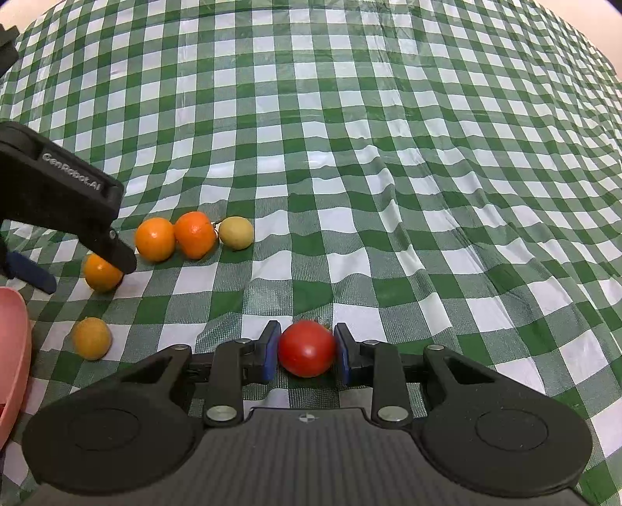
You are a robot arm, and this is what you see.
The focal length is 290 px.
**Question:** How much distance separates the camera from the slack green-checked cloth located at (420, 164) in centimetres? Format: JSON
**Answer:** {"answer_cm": 32.3}

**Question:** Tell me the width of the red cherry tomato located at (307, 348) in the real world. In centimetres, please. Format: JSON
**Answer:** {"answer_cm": 2.6}

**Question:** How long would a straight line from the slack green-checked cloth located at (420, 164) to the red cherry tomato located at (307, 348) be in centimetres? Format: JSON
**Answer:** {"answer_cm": 28.9}

